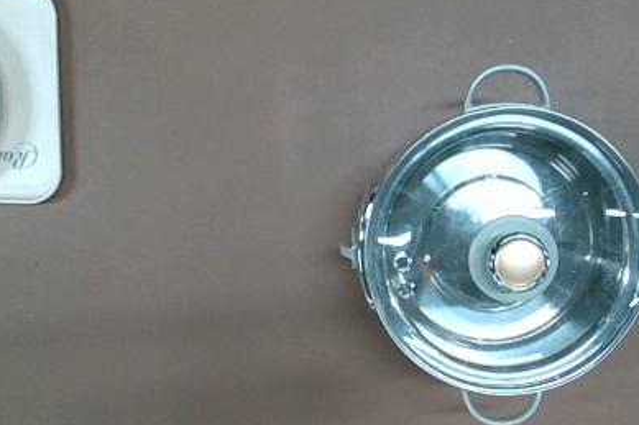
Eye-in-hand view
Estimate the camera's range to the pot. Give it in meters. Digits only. 0.479
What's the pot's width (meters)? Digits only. 0.245
